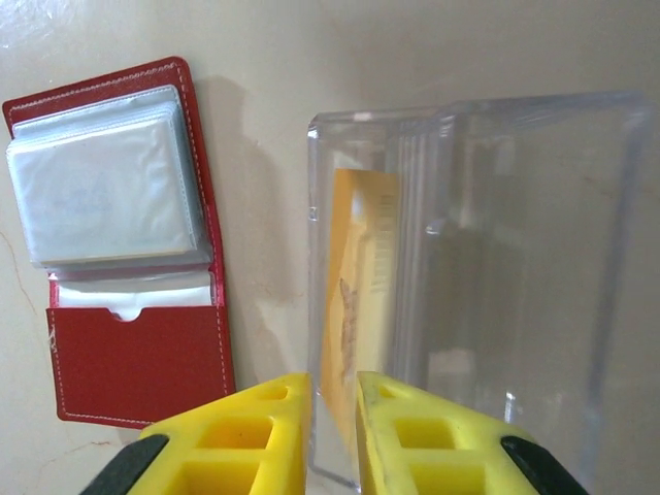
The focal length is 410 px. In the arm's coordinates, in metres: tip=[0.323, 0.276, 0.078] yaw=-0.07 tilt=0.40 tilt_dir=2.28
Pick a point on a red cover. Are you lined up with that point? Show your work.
Red cover: at (145, 370)
Spot straight below the gripper: (372, 322)
Offset right in the image ~ -0.105 m
Offset up in the image ~ -0.038 m
Image right, in the arm's axes = (cos(yaw), sin(yaw)) = (cos(-0.07), sin(-0.07)) = (0.998, -0.070)
Image up, in the arm's axes = (-sin(yaw), cos(yaw)) = (0.070, 0.998)
Move = offset right * image right + offset up * image up = -0.105 * (0.998, -0.070) + (-0.038) * (0.070, 0.998) = (-0.107, -0.031) m
Target = tip + move = (0.323, 0.276) + (-0.107, -0.031) = (0.216, 0.245) m
Length of the move = sqrt((-0.107)**2 + (-0.031)**2) = 0.111 m
Lined up (within 0.02 m)? 0.111 >= 0.02, so no
